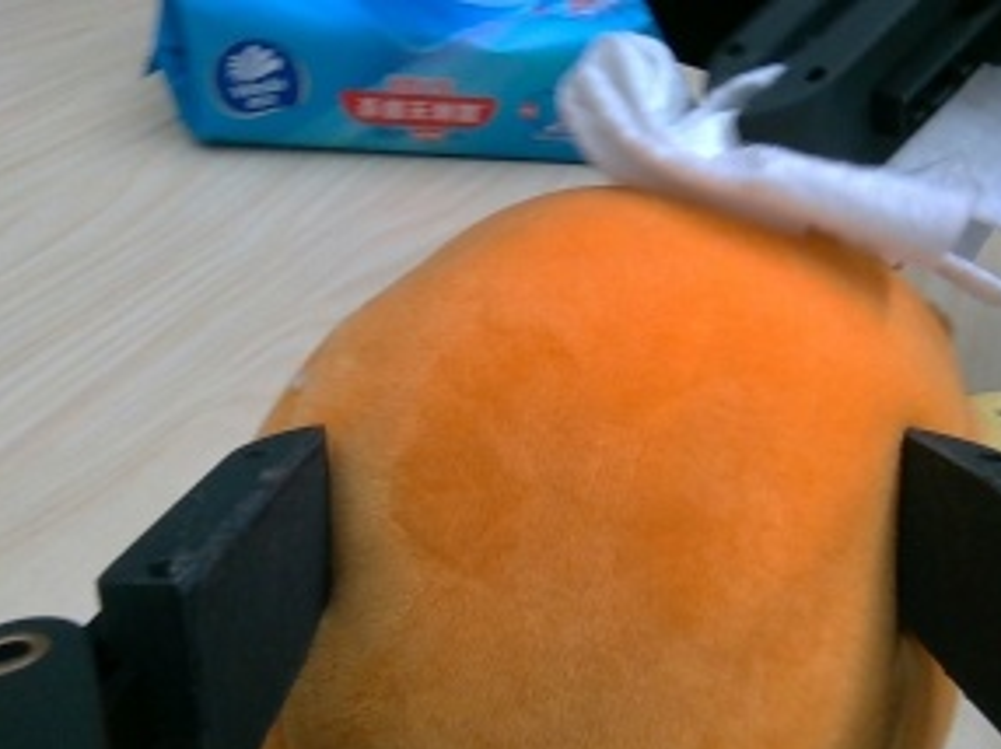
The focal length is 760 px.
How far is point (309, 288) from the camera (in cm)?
25.4
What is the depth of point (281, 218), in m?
0.281
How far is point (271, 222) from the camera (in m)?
0.278
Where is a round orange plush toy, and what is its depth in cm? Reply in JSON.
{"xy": [617, 400], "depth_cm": 8.4}
